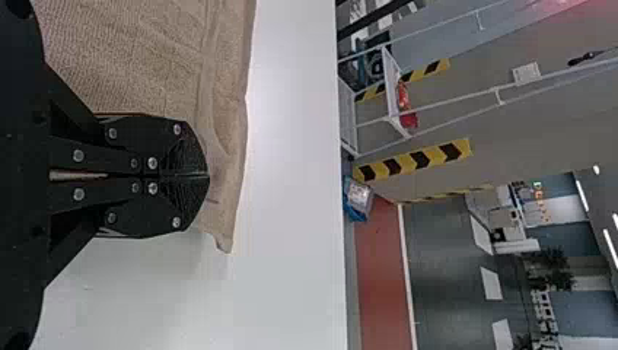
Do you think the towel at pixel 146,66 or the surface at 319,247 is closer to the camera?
towel at pixel 146,66

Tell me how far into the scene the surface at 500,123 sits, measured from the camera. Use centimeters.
178.7

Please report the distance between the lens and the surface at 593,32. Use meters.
1.650

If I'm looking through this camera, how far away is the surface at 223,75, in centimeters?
30.3

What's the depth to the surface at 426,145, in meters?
2.021

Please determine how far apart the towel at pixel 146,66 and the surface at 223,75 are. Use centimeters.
7.6

